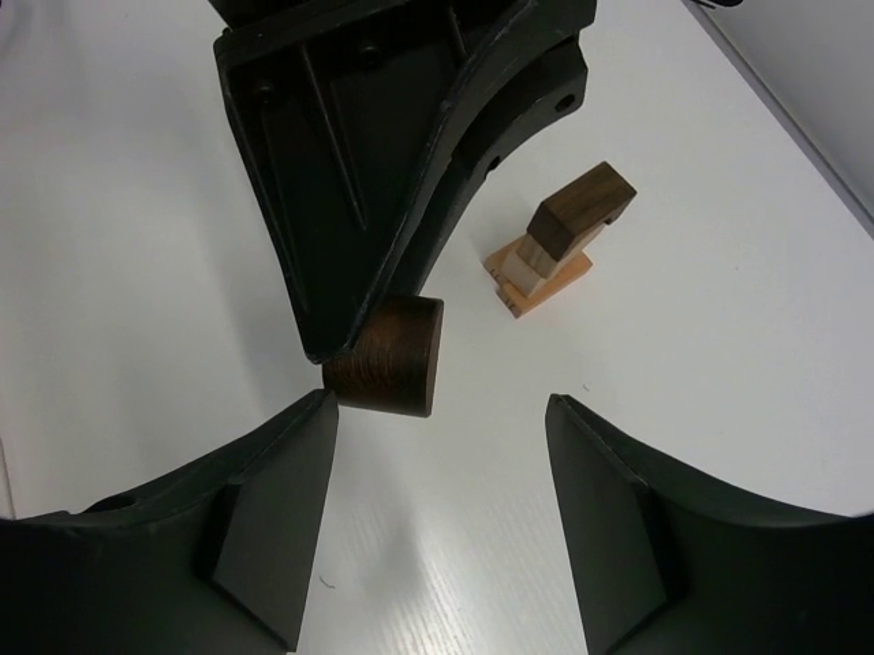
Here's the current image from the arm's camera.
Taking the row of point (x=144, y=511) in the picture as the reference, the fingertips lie above it.
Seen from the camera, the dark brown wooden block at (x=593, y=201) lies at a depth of 12.6 inches.
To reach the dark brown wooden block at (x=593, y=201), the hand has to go right.
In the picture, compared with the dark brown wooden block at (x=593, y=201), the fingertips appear lower.
